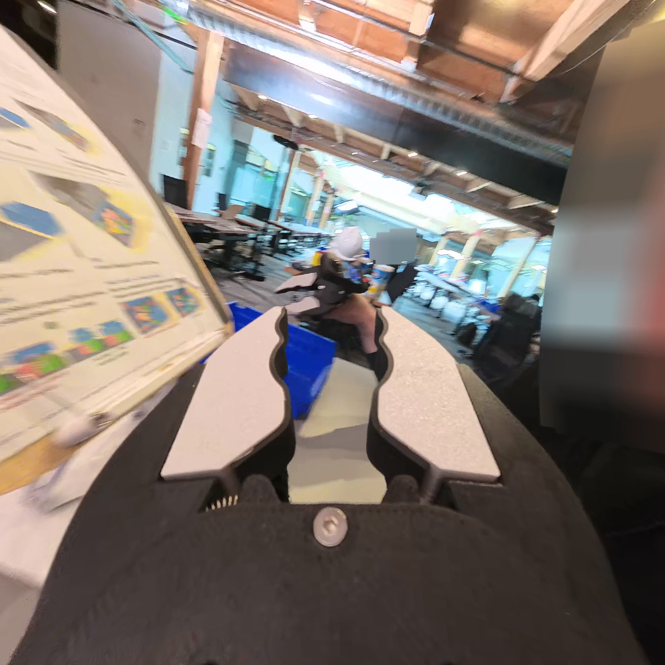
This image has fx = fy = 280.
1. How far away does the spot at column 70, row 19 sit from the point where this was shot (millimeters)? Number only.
4939
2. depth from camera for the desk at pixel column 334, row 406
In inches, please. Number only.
24.4
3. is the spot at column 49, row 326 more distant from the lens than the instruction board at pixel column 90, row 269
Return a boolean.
false
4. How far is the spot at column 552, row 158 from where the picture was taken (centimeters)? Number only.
323.5
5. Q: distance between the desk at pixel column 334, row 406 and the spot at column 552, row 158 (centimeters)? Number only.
425.4
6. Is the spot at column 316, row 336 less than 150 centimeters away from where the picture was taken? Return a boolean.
true
